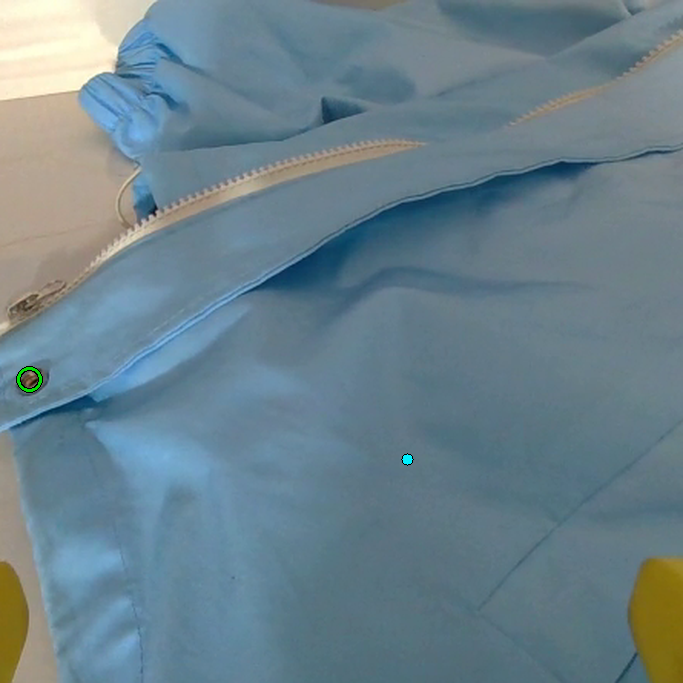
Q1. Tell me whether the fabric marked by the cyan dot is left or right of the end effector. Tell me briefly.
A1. It's right for the fabric marked by the cyan dot.

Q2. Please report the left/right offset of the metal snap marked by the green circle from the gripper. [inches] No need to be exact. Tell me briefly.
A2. Around 4 inches left.

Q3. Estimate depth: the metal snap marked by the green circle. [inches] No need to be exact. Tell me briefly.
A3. 8 inches from the camera.

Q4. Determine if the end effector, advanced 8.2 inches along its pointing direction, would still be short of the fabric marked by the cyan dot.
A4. no

